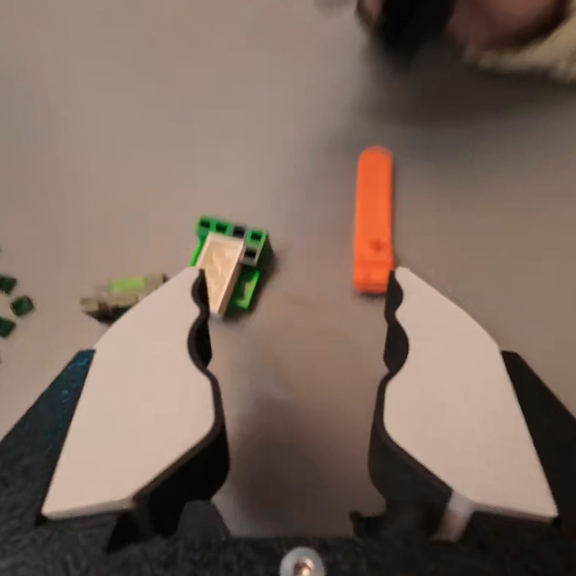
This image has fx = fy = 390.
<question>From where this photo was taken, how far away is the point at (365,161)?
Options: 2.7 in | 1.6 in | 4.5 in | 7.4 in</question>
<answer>7.4 in</answer>
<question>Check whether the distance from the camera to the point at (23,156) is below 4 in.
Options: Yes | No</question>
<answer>No</answer>
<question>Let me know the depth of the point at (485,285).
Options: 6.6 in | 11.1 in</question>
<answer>6.6 in</answer>
